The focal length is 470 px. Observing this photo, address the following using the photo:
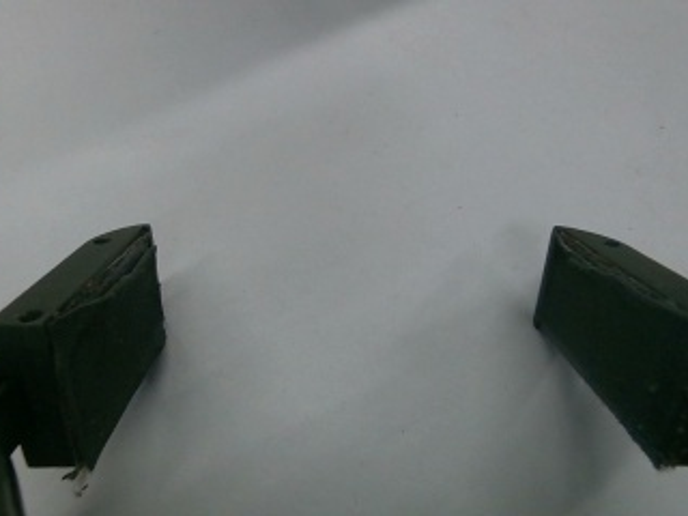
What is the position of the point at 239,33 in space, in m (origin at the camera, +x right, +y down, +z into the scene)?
(-0.031, -0.067, 0.138)

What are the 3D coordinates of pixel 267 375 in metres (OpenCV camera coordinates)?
(-0.016, 0.024, 0.095)

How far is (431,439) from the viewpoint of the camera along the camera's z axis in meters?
0.092

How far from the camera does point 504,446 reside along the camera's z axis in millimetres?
93

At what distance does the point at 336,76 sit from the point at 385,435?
9.6 centimetres

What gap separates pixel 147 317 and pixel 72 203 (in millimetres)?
47

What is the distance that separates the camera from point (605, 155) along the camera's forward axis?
12.5cm

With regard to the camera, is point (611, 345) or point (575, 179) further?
point (575, 179)

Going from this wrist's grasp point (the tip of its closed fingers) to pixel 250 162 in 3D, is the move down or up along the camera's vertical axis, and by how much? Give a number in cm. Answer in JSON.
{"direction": "up", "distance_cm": 2.6}

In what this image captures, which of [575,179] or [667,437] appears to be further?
[575,179]

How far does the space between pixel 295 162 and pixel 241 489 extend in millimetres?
75

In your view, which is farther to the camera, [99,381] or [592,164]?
[592,164]

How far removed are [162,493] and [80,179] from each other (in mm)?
76

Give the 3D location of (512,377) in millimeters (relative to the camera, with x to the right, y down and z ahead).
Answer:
(35, 25, 99)

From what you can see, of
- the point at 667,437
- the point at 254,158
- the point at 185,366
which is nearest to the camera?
the point at 667,437

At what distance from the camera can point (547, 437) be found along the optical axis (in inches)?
3.69

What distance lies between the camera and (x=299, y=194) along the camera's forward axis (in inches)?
4.51

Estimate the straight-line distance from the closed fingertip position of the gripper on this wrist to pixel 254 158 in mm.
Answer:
39

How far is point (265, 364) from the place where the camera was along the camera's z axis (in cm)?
9.6

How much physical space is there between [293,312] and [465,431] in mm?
42

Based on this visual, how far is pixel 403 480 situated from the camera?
0.089 m

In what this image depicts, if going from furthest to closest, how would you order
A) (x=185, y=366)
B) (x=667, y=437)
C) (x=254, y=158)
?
(x=254, y=158), (x=185, y=366), (x=667, y=437)

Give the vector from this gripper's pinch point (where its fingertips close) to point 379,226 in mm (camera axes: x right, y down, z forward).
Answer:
(4, -9, 0)

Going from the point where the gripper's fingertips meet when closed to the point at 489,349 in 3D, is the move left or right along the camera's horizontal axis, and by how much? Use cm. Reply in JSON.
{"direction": "right", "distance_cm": 2.7}

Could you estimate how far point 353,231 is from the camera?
0.364 feet

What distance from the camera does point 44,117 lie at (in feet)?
0.396
